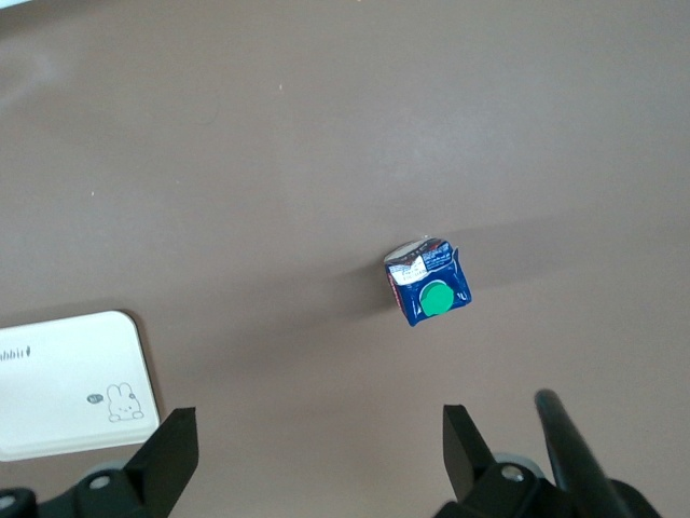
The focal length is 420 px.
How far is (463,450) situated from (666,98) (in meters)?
0.638

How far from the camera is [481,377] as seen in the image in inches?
24.58

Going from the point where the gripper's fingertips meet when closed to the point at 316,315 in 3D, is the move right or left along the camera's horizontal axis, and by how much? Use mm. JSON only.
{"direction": "left", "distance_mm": 36}

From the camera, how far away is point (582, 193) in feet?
1.887

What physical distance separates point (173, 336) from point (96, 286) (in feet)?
0.465

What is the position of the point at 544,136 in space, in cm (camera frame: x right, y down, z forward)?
(27.0, -17.0, 56.8)

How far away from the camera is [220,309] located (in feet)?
2.087

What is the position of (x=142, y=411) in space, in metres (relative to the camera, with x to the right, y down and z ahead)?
(-0.328, 0.242, 0.664)

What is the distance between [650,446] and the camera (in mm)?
623

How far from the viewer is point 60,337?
0.656m

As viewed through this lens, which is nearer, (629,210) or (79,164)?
(629,210)

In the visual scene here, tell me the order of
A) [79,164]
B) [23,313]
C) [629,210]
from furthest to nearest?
[23,313] → [79,164] → [629,210]

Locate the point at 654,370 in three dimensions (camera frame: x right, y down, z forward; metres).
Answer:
(0.450, 0.161, 0.605)

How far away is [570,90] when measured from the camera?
55.6 centimetres

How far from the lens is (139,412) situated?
665 mm

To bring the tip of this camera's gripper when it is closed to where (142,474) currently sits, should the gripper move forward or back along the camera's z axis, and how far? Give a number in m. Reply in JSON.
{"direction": "back", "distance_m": 0.050}

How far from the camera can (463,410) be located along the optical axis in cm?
15.8

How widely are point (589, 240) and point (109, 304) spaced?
28.42 inches

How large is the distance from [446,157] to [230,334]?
41.4 cm

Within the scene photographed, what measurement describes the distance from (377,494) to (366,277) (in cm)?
35.5

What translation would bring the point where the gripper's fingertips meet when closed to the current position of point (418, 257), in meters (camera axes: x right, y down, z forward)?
(0.081, -0.063, 0.246)

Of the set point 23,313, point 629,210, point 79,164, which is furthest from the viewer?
point 23,313

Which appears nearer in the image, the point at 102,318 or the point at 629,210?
the point at 629,210

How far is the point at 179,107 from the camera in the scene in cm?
59.6

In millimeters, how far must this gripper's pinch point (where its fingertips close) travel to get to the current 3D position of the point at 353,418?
518

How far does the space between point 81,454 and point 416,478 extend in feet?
1.817
